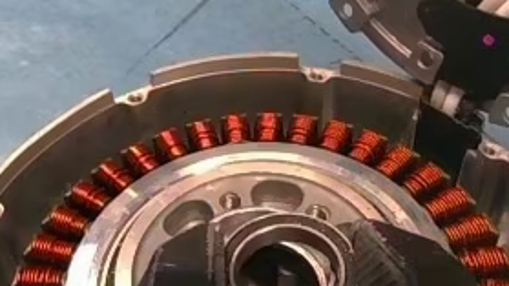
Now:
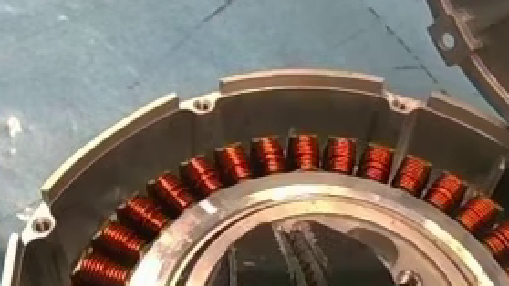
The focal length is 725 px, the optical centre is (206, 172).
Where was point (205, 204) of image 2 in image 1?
[142, 181]
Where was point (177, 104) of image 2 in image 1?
[112, 99]
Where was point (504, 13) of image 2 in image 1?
out of view
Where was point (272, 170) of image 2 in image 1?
[204, 146]
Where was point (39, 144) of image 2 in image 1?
hidden
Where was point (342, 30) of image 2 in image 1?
[281, 38]
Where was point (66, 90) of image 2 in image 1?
[30, 121]
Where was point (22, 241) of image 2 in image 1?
out of view
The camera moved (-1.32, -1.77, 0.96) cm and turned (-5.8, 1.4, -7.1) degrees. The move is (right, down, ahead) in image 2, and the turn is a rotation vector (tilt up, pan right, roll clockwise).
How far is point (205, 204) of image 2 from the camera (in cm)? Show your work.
Match in image 1: (142, 181)
Lens distortion: small
With the camera's turn undone = (142, 181) rotated by (5.8, -1.4, 7.1) degrees = (128, 98)
Parallax in y = 98 - 204 = -106 px
Pixels from centre = 98 - 172 = -74 px
Depth = (focal length * move down - pixels from centre * move ahead) / parallax = (725 * (-1.77) - (-74) * 0.96) / (-106) = (-1283.25 - (-71.04)) / (-106) = -1212.21 / (-106) = 11.4 cm
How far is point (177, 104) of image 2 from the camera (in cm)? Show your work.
Match in image 1: (112, 99)
Lens distortion: small
With the camera's turn undone = (112, 99) rotated by (5.8, -1.4, 7.1) degrees = (107, 11)
Parallax in y = 11 - 104 = -93 px
Pixels from centre = 11 - 172 = -161 px
Depth = (focal length * move down - pixels from centre * move ahead) / parallax = (725 * (-1.77) - (-161) * 0.96) / (-93) = (-1283.25 - (-154.56)) / (-93) = -1128.69 / (-93) = 12.1 cm
